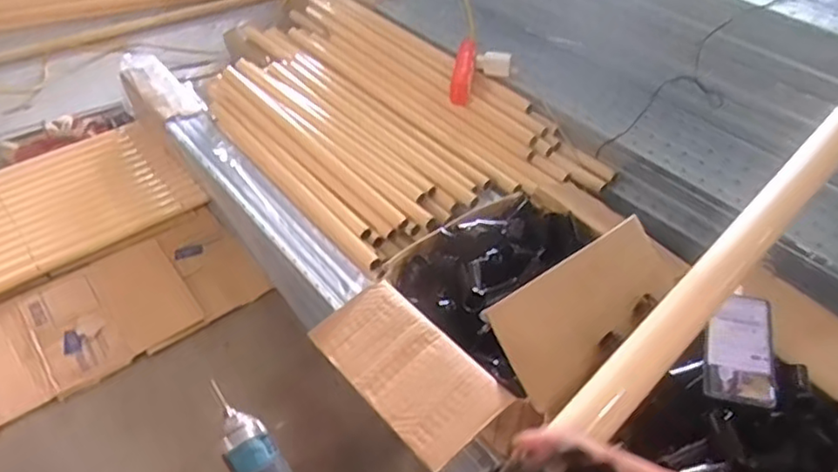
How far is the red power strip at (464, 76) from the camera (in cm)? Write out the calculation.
Endpoints: (469, 37), (457, 105)
Physical span ≈ 14.6 cm
Span in pixels = √((469 - 457)² + (105 - 37)²) = 69 px
Focal length ≈ 660 px
Depth = focal length · physical span / span in pixels = 660 · 14.6 / 69 = 139.7 cm
